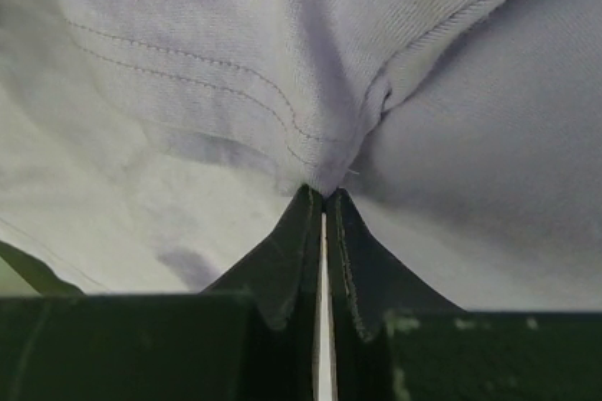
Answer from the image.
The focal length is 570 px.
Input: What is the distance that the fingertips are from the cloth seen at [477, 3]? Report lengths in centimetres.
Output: 7
